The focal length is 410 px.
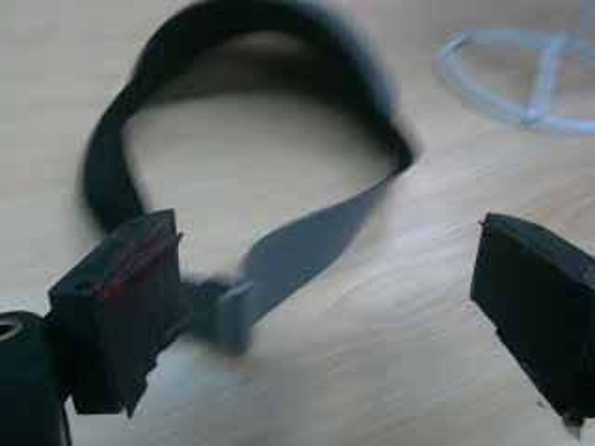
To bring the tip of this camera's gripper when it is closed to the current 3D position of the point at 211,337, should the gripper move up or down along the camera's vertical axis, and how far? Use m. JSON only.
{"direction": "down", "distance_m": 0.034}

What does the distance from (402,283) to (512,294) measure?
0.088m

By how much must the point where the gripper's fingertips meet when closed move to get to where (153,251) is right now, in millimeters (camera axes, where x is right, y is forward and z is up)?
(-37, -31, 2)

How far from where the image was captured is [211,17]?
8.39 inches

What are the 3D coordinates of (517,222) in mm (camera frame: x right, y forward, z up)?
(50, 92, 0)

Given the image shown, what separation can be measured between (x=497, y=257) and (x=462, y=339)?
79 mm

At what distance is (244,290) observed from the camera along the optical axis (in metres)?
0.130

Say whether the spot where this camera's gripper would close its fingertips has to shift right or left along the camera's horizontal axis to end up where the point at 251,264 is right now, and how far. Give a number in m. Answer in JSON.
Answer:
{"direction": "left", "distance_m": 0.024}

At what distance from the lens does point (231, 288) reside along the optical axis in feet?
0.434

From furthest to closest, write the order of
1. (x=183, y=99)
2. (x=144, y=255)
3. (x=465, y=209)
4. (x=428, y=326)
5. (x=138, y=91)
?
(x=183, y=99), (x=138, y=91), (x=465, y=209), (x=428, y=326), (x=144, y=255)

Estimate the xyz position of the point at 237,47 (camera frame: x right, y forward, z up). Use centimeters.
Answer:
(-4.6, 30.3, 13.2)

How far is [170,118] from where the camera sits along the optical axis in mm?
241

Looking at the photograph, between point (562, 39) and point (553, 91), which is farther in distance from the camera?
point (562, 39)

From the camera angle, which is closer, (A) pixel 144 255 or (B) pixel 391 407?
(A) pixel 144 255

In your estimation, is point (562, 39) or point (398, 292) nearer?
point (398, 292)

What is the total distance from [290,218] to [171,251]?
108 millimetres

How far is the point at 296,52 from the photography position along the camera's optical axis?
30.3 cm

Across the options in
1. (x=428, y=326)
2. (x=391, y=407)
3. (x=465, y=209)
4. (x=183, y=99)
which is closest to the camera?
(x=391, y=407)

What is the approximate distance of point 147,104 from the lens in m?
0.249

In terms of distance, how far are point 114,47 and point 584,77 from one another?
0.351 metres

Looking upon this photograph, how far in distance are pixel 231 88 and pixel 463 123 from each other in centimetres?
15.1

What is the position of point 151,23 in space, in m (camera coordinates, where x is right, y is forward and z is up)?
(-0.118, 0.322, 0.161)

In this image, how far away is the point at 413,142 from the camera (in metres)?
0.240

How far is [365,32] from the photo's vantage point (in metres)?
0.333

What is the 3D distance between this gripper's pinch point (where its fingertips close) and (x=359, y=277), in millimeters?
66

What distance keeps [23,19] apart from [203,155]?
228 millimetres

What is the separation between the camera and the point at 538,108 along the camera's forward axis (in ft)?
0.860
